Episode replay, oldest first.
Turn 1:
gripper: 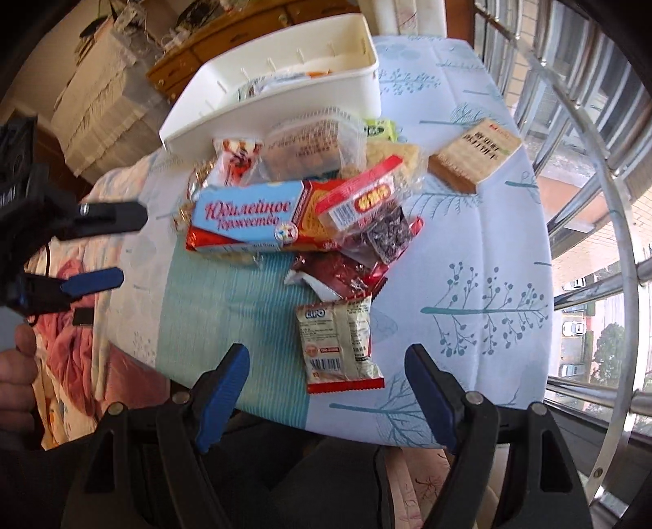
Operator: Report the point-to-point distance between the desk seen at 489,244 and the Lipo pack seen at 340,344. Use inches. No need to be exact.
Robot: 7
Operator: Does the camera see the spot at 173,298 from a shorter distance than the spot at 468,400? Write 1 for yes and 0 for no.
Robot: 0
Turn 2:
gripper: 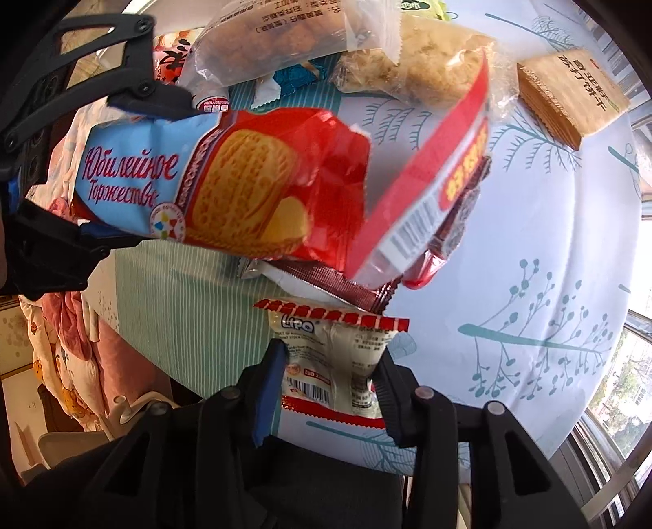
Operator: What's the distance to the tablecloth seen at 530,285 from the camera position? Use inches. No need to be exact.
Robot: 4
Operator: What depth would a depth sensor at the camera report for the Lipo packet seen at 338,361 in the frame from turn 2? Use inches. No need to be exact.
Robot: 4
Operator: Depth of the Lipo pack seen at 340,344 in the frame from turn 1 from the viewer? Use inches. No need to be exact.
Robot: 8
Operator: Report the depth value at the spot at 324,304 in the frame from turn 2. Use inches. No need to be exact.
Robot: 5
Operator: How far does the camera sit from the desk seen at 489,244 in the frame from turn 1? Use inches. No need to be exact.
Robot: 8
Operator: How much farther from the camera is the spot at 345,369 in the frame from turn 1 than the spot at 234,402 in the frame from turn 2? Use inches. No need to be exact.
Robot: 5
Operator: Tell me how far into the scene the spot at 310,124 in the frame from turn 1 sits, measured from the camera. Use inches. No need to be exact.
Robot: 8
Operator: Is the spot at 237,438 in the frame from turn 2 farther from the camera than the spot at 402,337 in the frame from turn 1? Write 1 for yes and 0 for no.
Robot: 0
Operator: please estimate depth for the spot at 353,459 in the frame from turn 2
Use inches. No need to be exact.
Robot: 6
